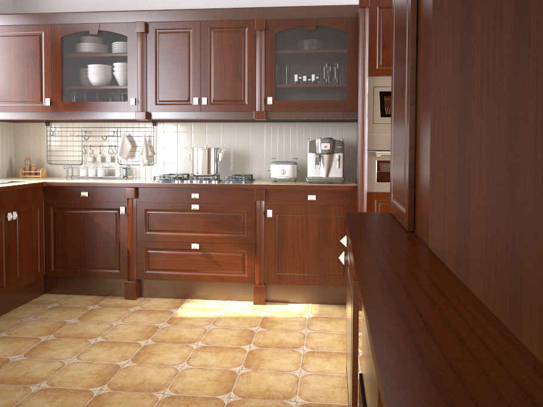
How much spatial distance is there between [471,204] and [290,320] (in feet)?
6.81

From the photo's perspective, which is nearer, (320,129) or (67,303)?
(67,303)

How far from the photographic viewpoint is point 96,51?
3705 millimetres

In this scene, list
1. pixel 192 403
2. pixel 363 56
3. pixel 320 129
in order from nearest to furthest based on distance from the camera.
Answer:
pixel 192 403 < pixel 363 56 < pixel 320 129

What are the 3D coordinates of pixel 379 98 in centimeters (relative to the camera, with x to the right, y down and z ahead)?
(71, -69, 341)

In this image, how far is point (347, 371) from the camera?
1.95 metres

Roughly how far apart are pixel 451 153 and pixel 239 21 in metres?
2.57

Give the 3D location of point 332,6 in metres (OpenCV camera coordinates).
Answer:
(0.41, -1.34, 3.50)

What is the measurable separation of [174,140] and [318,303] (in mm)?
1706

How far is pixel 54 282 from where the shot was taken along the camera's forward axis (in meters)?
3.81

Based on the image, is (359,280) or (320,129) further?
(320,129)

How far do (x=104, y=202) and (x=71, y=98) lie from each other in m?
0.81

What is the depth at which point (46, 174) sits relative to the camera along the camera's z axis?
4237 millimetres

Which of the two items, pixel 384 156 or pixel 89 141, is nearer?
pixel 384 156

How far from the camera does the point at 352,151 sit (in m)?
4.02

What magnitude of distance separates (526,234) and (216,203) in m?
2.46

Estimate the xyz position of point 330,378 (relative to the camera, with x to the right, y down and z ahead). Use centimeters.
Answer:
(27, 80, 247)

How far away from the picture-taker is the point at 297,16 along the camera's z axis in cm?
354

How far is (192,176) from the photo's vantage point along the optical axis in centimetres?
381

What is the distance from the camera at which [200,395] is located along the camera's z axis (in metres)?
2.30

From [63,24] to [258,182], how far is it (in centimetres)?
181

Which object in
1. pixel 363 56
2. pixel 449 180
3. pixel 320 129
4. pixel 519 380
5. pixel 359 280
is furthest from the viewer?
pixel 320 129

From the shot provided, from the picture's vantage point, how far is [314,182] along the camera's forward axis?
363cm
